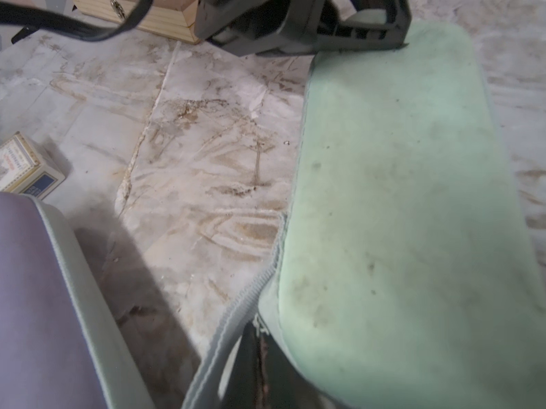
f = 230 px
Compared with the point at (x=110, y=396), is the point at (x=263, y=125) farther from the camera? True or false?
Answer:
True.
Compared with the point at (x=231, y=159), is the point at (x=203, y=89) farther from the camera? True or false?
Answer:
True.
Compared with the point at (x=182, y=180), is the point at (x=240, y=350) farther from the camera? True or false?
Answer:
False.
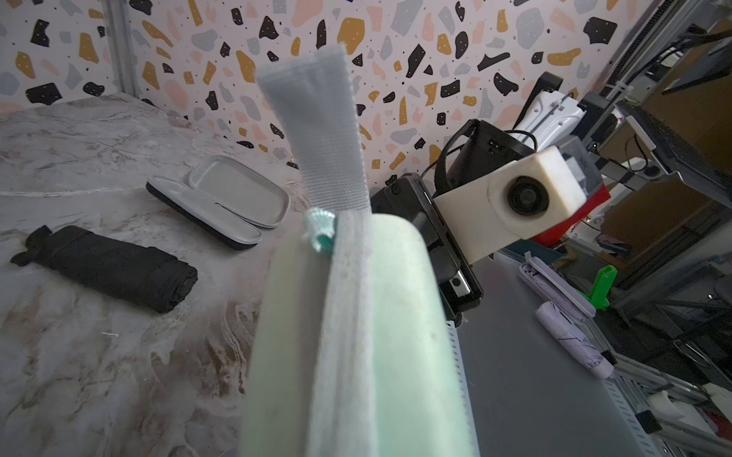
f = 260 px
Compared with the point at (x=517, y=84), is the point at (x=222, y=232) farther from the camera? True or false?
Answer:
False.
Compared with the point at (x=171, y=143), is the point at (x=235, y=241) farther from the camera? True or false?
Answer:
False.
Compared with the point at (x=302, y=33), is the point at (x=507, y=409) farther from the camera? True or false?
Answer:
False.
